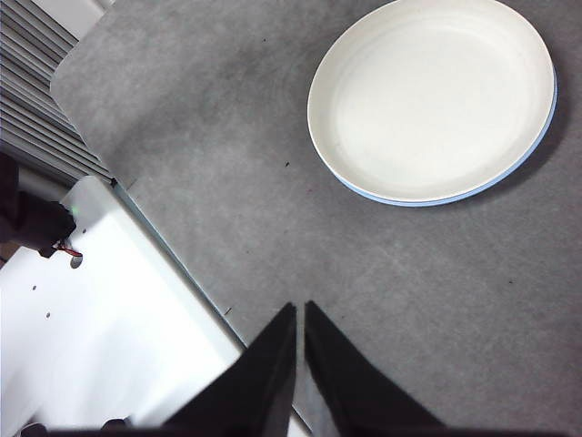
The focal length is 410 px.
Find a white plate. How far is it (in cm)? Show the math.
Position in the image: (429, 96)
Edge pixels: (307, 103), (555, 103)
Size in pixels = 555 - 307 = 248 px
Real size: about 20.5 cm
Distance from the camera = focal length * real size / size in pixels = 410 * 20.5 / 248 = 33.9 cm
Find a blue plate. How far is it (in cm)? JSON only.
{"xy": [538, 137], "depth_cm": 30.5}
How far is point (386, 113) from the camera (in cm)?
38.8
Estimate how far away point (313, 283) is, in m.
0.366
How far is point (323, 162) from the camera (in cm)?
40.9
